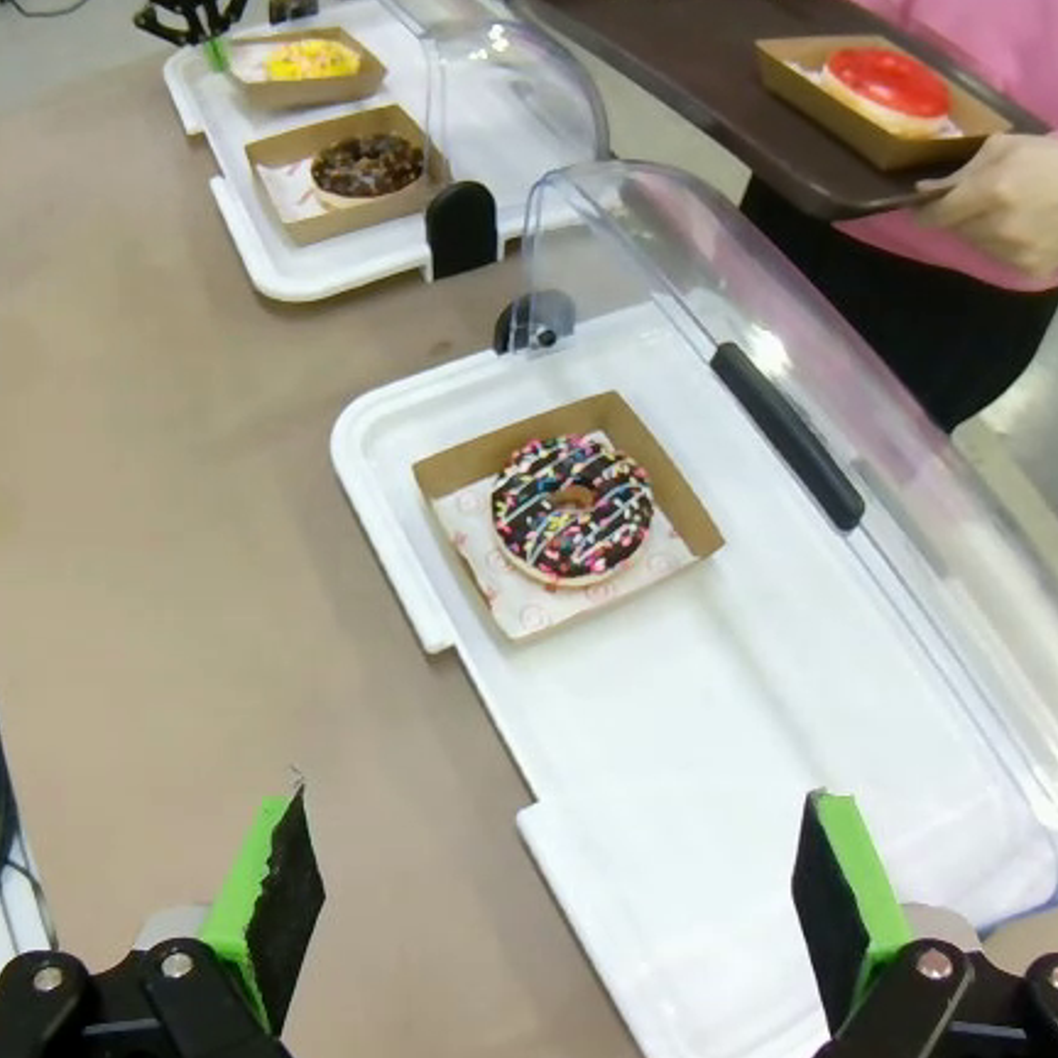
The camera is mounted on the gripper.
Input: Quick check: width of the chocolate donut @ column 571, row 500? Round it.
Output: 0.09 m
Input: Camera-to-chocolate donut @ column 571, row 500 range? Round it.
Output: 0.50 m
